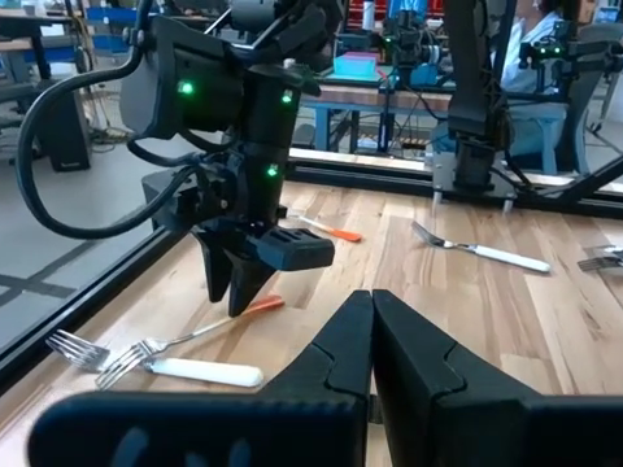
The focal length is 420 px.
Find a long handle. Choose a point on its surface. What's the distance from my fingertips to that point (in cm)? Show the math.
Where the fingertips would meet: at (375, 310), depth ≈ 11.0 cm
Long handle: at (236, 375), depth ≈ 32.2 cm
Ahead = object depth − fingertip depth = 32.2 − 11.0 = 21.2 cm
Right of the fingertips ≈ -8.6 cm
Down from the fingertips ≈ 8.7 cm
Straight-line distance = √(ahead² + right² + down²) = √(21.2² + (-8.6)² + 8.7²) = 24.5 cm
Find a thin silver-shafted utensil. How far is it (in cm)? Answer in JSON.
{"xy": [482, 251], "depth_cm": 52.0}
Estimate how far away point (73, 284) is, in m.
1.866
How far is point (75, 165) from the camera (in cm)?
313.4
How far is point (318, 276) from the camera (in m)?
0.461
